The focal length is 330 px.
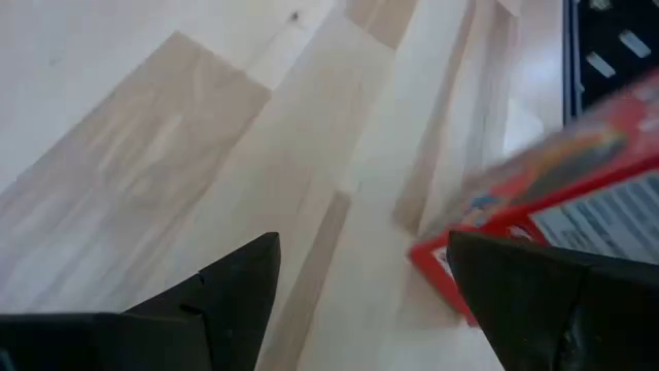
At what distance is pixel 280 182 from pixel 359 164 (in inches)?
1.72

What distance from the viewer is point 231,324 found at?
7.0 centimetres

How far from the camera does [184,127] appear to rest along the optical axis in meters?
0.131

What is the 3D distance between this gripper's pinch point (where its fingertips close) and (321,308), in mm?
37

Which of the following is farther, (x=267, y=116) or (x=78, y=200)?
(x=267, y=116)

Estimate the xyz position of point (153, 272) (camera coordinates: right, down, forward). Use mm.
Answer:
(-58, 27, 108)

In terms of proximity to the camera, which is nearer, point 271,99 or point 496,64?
point 271,99

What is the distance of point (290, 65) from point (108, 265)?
11.9 centimetres

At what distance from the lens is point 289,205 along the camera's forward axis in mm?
140

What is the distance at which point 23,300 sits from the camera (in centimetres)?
9.2

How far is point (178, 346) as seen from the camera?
52mm

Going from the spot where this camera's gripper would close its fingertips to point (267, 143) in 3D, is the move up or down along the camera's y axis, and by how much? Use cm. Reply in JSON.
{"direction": "up", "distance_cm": 3.9}

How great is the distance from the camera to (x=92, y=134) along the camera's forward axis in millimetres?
115

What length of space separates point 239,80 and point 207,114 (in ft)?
0.080

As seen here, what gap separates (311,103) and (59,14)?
104mm

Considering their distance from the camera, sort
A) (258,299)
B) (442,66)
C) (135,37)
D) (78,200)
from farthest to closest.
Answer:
1. (442,66)
2. (135,37)
3. (78,200)
4. (258,299)

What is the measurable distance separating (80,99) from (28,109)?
0.015m

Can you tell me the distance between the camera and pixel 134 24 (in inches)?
5.41

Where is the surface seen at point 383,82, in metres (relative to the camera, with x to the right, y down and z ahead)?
(0.030, -0.062, 0.196)

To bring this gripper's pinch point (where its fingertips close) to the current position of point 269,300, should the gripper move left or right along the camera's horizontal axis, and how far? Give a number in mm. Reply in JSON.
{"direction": "left", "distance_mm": 28}

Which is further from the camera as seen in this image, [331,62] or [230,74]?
[331,62]

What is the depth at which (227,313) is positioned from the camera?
0.068m

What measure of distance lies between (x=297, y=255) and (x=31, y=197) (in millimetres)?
88

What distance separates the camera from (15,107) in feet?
0.353

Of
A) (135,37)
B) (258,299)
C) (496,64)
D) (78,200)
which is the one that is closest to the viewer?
(258,299)

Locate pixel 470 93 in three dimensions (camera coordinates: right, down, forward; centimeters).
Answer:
(9.8, -6.8, 23.5)

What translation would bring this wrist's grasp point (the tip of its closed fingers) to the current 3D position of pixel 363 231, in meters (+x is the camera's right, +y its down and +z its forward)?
(0.004, 0.000, 0.042)
